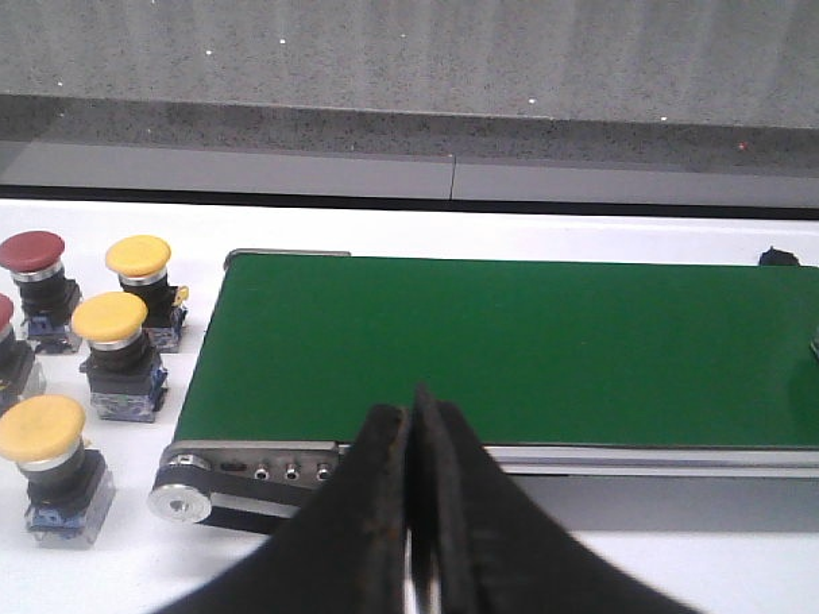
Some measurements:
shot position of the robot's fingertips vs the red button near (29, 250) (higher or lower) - lower
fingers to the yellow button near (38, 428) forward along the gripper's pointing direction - 172 millimeters
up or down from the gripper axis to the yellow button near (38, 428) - down
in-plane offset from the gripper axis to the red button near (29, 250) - 226 millimeters to the left and 44 millimeters down
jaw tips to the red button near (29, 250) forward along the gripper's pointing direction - 296 millimeters
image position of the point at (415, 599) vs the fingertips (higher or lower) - lower
